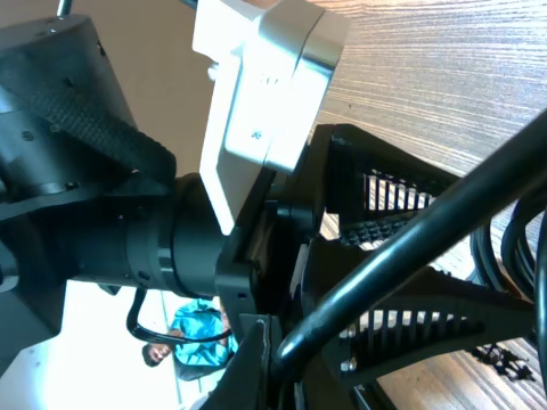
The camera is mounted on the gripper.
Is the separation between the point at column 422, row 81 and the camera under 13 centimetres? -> nope
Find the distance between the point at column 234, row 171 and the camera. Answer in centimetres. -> 12.8 centimetres, roughly.
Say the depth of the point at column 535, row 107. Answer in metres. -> 0.190 metres or so.
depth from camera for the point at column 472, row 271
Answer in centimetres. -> Roughly 24.5 centimetres from the viewpoint.
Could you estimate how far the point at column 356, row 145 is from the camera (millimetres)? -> 170 millimetres or so.
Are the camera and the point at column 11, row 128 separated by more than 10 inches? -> nope
